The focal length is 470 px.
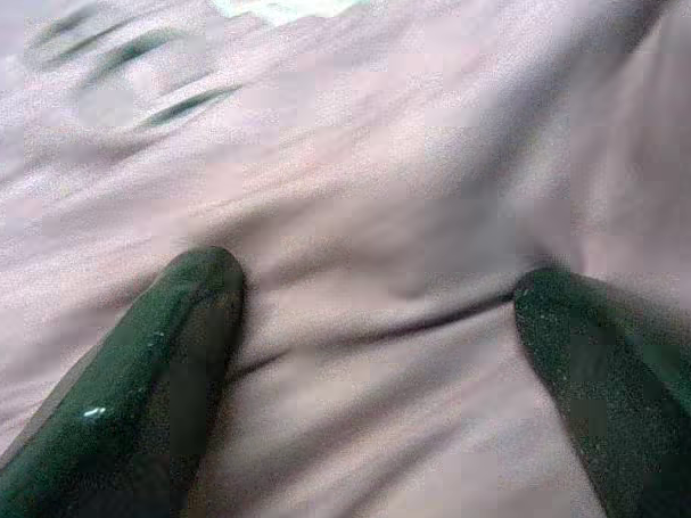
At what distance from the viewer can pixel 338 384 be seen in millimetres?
91

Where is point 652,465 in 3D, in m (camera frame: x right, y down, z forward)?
(0.042, 0.028, 0.062)

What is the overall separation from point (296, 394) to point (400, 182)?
4.7cm

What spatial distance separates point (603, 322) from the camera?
70 mm

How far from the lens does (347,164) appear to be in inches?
3.91

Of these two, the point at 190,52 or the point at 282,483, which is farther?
the point at 190,52

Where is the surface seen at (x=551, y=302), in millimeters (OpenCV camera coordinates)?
(38, 8, 84)

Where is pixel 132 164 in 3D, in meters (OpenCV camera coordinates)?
(-0.054, -0.024, 0.117)

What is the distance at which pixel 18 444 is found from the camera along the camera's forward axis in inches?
2.21

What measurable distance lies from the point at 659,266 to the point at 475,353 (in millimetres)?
42

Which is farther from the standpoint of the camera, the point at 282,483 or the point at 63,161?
the point at 63,161

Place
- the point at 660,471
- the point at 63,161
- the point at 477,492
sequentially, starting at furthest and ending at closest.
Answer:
the point at 63,161, the point at 477,492, the point at 660,471

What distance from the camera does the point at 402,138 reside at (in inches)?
3.86

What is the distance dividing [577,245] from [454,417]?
4.6cm

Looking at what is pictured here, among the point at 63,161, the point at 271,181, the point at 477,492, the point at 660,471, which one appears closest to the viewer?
the point at 660,471

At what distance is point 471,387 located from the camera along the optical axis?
0.092 m

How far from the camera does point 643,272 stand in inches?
3.69

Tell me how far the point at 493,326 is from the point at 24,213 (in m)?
0.119

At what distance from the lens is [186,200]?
0.110 metres

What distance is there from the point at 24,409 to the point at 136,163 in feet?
0.197

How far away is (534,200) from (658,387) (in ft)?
0.161

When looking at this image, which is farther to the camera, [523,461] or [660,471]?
[523,461]

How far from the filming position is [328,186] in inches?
3.89
